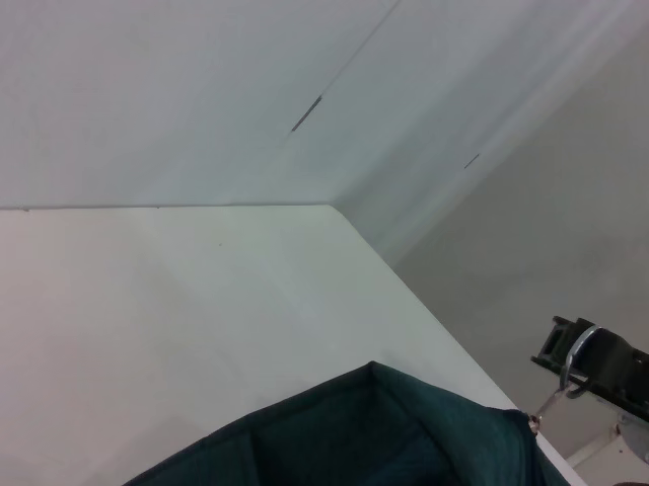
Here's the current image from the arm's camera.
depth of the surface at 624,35 121.9 centimeters.
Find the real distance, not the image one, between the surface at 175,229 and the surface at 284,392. 17.1 centimeters.
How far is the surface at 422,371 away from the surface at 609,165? 94.5 centimeters.
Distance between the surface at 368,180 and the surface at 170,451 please 56.8 centimeters.
